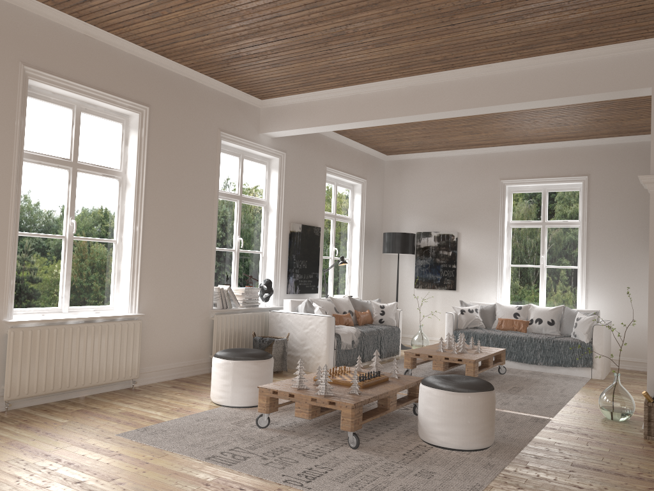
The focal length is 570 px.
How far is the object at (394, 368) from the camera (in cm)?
456.2
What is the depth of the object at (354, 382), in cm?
390.1
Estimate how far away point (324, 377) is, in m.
3.75
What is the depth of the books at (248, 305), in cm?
662.2
